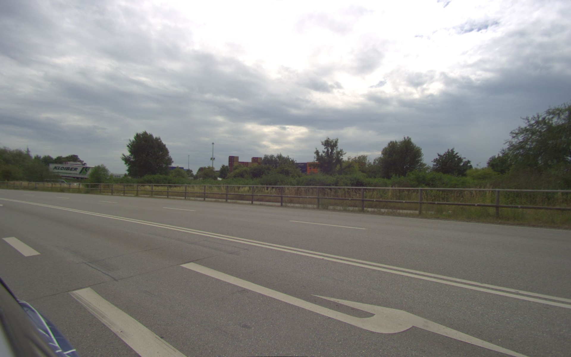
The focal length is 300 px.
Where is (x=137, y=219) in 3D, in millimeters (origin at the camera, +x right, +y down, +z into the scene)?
(-5516, 1570, 11369)

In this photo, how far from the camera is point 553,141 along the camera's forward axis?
1807 cm

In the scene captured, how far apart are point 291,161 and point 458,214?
54.7 m

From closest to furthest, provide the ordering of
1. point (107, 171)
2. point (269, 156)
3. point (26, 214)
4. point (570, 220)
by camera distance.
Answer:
1. point (570, 220)
2. point (26, 214)
3. point (107, 171)
4. point (269, 156)

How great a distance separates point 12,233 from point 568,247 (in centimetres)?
1395

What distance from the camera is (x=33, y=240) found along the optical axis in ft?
24.1

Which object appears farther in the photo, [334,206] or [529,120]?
[529,120]

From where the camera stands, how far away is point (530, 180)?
14.5 metres

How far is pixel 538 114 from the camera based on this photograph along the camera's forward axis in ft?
59.4

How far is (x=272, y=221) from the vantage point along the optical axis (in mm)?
10596

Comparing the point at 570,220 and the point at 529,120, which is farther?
the point at 529,120

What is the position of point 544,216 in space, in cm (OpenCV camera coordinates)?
(934, 132, 1050)

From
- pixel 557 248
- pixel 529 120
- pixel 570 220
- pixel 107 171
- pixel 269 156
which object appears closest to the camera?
pixel 557 248

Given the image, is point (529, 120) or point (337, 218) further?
point (529, 120)

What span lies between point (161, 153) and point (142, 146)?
15.5 ft

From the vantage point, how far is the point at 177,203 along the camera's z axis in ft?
64.0

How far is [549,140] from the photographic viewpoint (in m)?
18.2

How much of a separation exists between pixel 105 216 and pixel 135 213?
1275mm

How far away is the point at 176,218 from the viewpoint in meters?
11.6

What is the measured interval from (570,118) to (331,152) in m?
28.3

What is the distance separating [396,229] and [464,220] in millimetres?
3498

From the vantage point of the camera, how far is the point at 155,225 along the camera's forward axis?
9839mm

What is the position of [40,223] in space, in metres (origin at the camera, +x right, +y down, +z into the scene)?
(-8.49, 1.57, 10.49)
